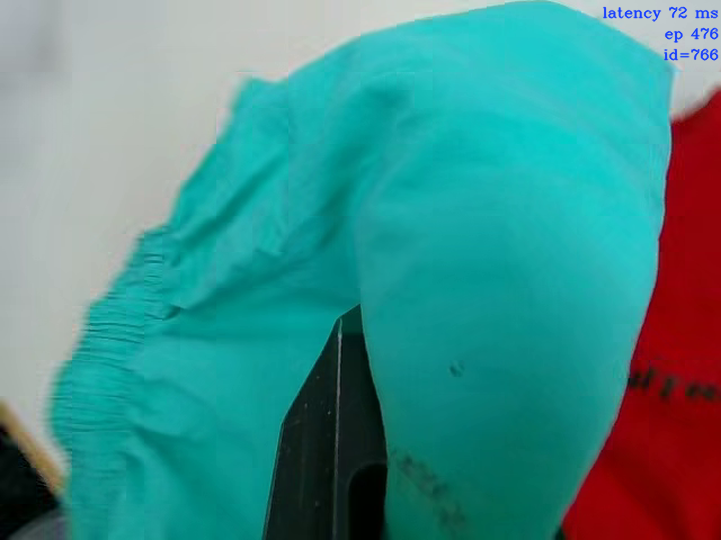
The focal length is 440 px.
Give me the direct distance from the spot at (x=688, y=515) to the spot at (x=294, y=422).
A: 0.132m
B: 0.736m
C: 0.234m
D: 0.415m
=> A: 0.132m
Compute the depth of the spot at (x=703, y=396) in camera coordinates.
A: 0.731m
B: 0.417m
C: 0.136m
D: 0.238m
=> C: 0.136m
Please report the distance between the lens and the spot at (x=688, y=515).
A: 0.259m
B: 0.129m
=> B: 0.129m
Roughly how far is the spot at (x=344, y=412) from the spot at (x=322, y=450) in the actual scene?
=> 0.006m.
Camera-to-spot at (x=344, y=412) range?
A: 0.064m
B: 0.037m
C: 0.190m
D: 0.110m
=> A: 0.064m
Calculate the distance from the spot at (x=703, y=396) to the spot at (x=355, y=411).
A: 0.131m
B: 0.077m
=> A: 0.131m
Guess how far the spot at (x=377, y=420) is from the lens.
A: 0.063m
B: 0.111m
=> A: 0.063m
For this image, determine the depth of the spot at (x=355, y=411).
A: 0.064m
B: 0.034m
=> A: 0.064m
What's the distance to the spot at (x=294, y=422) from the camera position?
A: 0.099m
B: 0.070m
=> B: 0.070m
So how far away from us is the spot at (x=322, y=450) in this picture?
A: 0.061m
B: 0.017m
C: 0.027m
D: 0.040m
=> A: 0.061m
